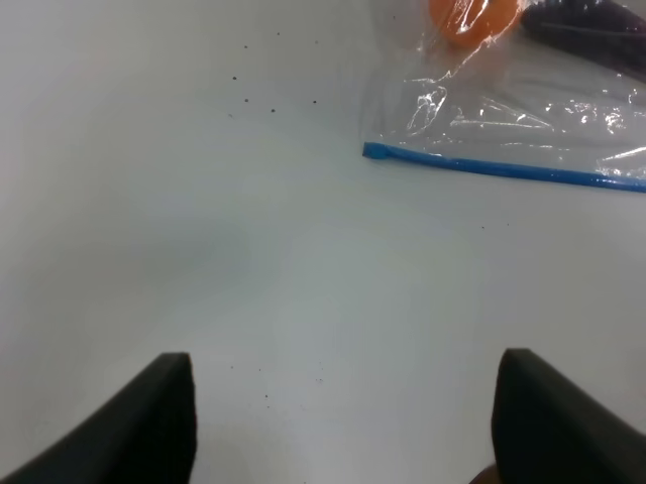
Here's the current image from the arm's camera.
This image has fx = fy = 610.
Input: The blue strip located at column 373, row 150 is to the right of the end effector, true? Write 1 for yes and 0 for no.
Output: 1
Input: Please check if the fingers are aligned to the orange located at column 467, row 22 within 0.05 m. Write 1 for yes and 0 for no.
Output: 0
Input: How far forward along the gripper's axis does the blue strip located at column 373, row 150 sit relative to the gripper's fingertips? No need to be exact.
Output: For the fingertips to be even with the blue strip located at column 373, row 150, the arm must advance 0.35 m.
